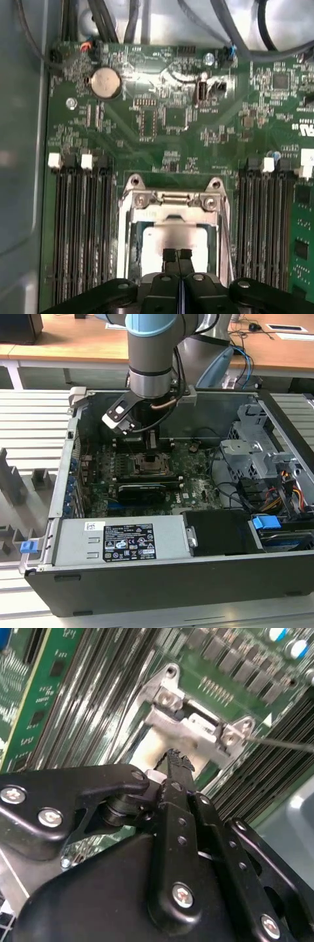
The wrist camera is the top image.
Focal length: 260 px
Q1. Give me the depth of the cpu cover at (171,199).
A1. Roughly 6.8 inches from the viewpoint.

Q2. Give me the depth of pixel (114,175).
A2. Roughly 7.1 inches from the viewpoint.

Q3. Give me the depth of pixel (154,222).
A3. Roughly 6.7 inches from the viewpoint.

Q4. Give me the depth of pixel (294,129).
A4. Roughly 7.1 inches from the viewpoint.

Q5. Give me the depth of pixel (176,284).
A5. Roughly 4.2 inches from the viewpoint.

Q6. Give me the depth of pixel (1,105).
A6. Roughly 5.3 inches from the viewpoint.

